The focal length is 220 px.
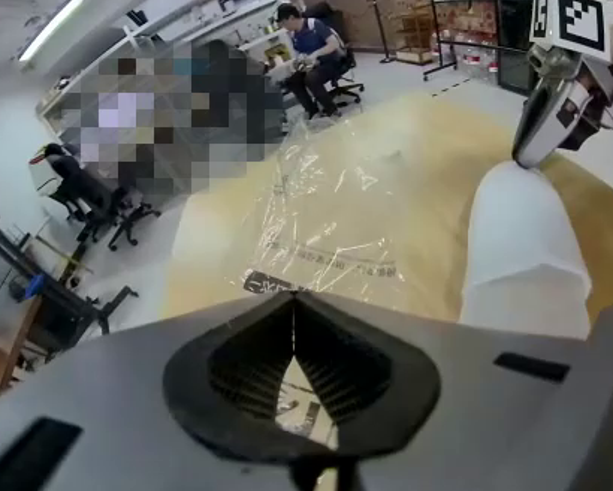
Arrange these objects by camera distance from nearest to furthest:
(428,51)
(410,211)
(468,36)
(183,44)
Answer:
(410,211)
(468,36)
(183,44)
(428,51)

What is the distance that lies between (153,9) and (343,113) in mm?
5340

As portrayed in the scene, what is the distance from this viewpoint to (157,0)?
96.34 inches

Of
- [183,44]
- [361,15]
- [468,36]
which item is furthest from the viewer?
[361,15]

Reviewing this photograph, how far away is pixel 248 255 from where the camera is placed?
1.036 feet

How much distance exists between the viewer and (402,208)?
10.68 inches

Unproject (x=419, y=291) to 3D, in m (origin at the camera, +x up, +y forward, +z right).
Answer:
(-0.047, 0.211, 0.106)

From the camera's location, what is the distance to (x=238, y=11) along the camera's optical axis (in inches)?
65.07

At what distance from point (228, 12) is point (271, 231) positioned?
312.1 centimetres

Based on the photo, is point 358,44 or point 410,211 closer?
point 410,211

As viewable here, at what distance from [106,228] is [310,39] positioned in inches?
133.50

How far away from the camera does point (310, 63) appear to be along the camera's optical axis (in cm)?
172.0

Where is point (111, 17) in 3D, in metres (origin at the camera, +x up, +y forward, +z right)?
(2.995, 1.430, -2.799)

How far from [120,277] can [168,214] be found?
2.447ft

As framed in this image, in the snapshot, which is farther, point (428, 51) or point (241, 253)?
point (428, 51)

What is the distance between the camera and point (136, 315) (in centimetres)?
135.0

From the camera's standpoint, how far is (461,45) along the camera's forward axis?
156.7 centimetres

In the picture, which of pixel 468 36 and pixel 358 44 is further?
pixel 358 44

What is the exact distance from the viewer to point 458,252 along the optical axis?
0.21m

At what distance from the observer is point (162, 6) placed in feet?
8.51

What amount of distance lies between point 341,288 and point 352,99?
2.68 m

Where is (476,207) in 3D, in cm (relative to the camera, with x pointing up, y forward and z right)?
(3.3, 22.4, 19.3)

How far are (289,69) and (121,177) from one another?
7.683 ft
